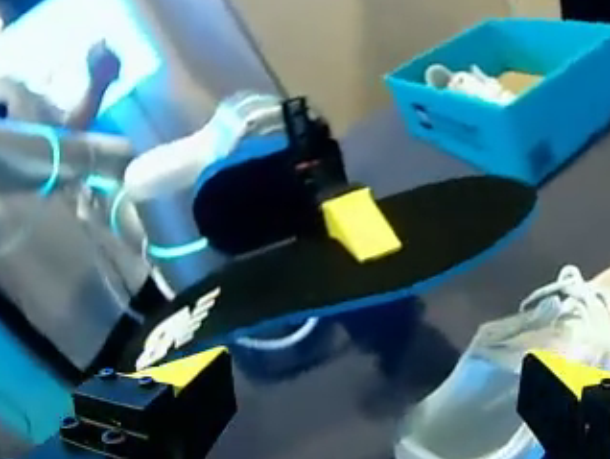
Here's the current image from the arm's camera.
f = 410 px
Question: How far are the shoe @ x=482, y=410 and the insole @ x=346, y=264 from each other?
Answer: They're about 195 millimeters apart.

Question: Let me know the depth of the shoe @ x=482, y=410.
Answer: It's 278 millimeters away.

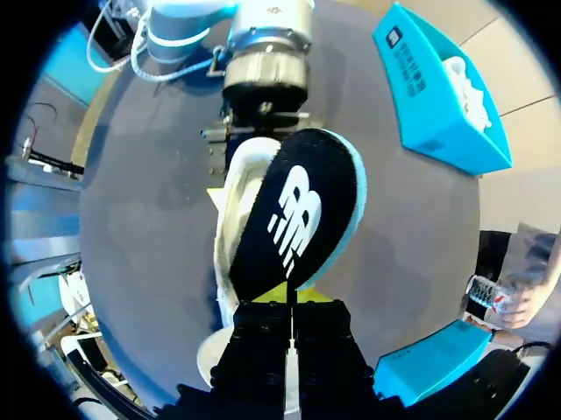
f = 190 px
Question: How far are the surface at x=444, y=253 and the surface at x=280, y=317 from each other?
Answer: They're about 386 millimeters apart.

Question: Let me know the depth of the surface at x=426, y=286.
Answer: It's 277 millimeters away.

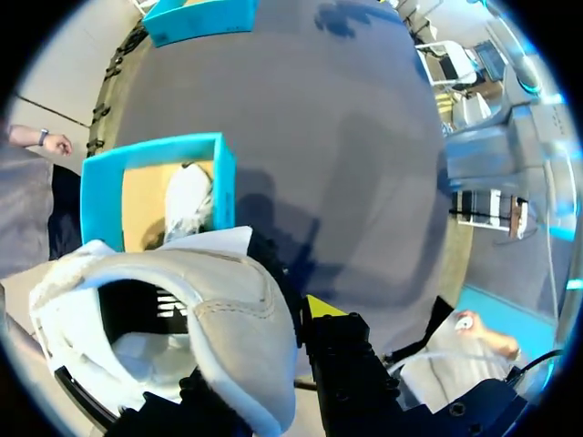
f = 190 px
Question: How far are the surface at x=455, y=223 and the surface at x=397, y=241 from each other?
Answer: They're about 1737 millimeters apart.

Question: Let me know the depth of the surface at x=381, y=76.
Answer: It's 398 millimeters away.

